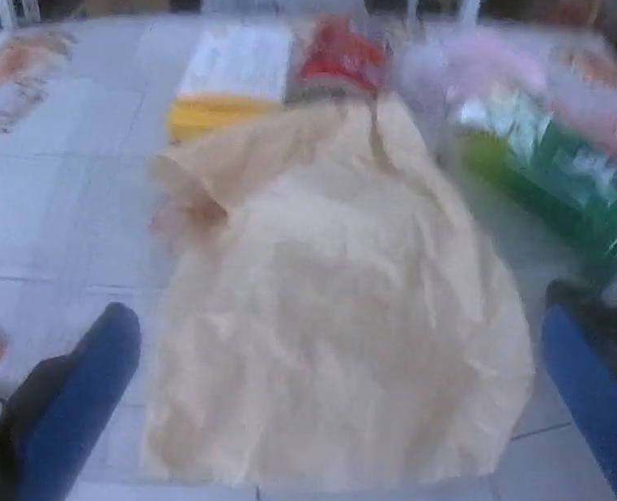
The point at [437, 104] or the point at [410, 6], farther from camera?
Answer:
the point at [410, 6]
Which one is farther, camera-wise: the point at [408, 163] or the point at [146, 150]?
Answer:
the point at [146, 150]
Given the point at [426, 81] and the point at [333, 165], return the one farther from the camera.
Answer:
the point at [426, 81]
